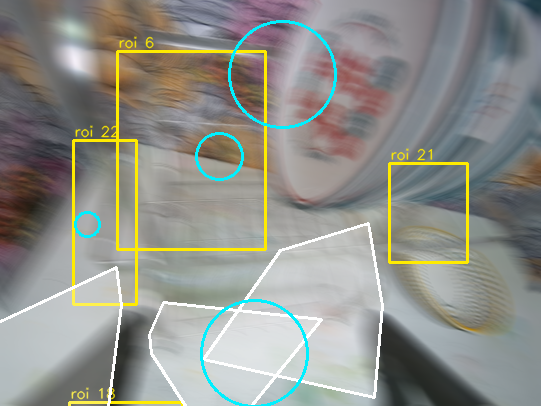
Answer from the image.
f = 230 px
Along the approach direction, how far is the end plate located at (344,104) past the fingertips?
13.2 cm
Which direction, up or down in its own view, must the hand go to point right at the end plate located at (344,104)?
Up
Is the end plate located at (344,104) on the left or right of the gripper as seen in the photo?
Right
